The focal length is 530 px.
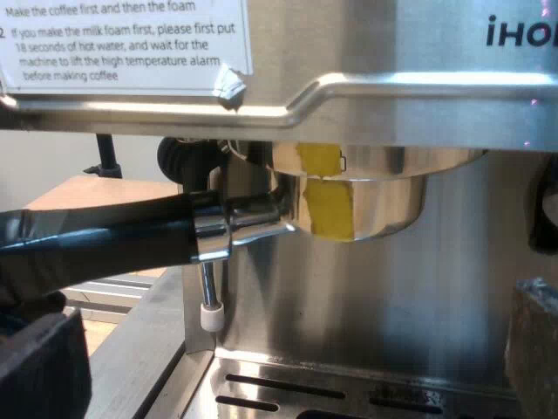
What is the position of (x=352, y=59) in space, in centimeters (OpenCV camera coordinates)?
(1.5, -3.6, 12.1)

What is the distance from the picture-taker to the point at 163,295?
0.386 meters

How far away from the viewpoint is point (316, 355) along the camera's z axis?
12.16 inches

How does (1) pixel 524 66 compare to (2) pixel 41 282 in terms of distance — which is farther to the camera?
(2) pixel 41 282

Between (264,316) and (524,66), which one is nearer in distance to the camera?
(524,66)

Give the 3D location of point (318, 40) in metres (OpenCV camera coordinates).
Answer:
(0.007, -0.040, 0.121)

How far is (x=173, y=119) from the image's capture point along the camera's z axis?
0.136 meters

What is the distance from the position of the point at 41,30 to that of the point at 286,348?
225 mm

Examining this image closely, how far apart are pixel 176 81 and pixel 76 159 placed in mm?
1185

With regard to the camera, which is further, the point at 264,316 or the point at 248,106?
the point at 264,316

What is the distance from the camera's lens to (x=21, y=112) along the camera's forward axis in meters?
0.146

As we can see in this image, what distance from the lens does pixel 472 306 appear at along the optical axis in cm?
27.1

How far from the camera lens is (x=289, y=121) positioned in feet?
0.424

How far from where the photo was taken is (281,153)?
156 millimetres

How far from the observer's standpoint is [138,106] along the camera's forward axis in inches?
5.43

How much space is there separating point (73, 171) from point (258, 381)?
107.5cm

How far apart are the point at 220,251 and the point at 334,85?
0.356 ft
